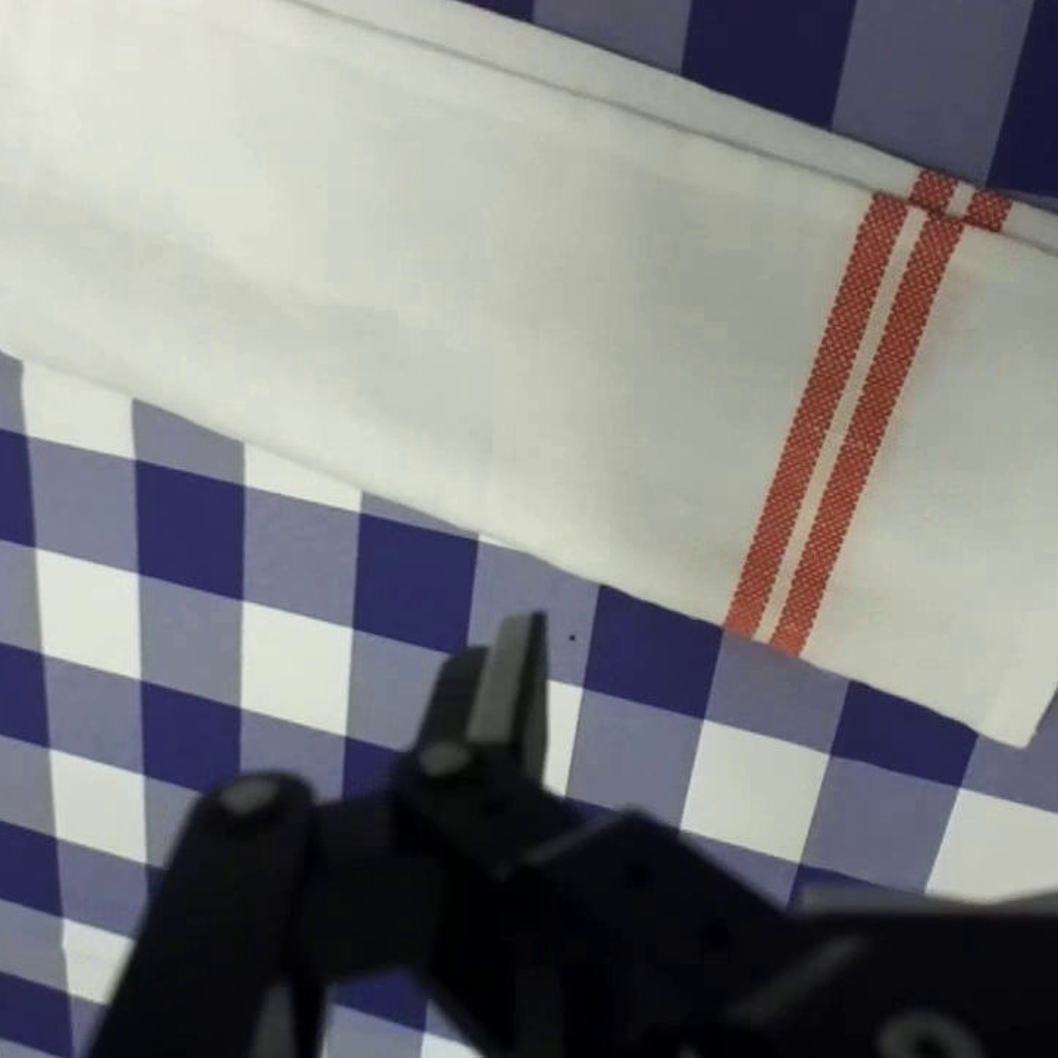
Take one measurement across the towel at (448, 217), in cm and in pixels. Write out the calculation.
Real span ≈ 13.2 cm
Edge pixels: (347, 480), (506, 69)
Span in pixels = √((506 − 347)² + (480 − 69)²) = 441 px
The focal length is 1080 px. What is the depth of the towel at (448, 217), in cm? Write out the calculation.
Depth = focal length × real span / span in pixels = 1080 × 13.2 / 441 = 32.3 cm
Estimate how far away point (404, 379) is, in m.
0.32
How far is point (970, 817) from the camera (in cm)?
34.3
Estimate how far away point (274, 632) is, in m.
0.38
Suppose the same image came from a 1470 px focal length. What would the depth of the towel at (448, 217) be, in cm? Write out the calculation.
Depth = focal length × real span / span in pixels = 1470 × 13.2 / 441 = 44.0 cm
